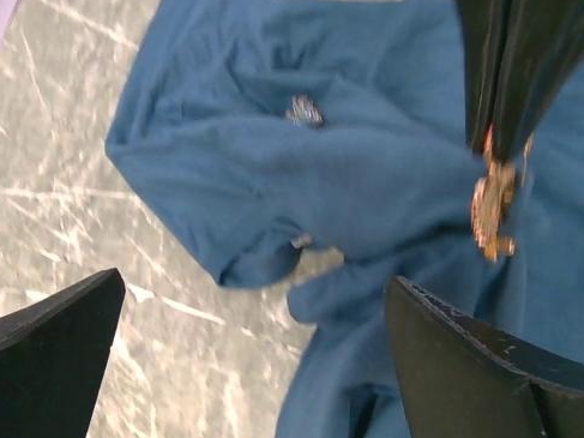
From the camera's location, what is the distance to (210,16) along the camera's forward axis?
0.445m

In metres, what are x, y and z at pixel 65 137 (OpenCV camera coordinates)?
(-0.230, -0.083, 0.466)

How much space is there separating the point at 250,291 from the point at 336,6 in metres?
0.257

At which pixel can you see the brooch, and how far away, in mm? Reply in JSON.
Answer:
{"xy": [491, 204], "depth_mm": 152}

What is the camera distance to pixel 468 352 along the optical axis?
0.088 metres

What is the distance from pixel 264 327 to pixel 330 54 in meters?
0.237

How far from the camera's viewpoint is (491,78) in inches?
5.12

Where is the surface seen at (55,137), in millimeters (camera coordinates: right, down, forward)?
(-242, -84, 469)

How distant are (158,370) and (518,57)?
35.7 cm

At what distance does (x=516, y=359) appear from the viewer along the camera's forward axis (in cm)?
8.4

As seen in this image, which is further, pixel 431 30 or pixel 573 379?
pixel 431 30

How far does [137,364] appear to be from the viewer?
0.392m

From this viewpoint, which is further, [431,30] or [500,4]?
[431,30]

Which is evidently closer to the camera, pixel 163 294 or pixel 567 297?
pixel 567 297

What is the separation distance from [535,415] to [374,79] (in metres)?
0.342

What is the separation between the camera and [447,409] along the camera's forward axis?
0.317 ft

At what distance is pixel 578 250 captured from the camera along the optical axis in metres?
0.325

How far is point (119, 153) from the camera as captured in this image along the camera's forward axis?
431mm
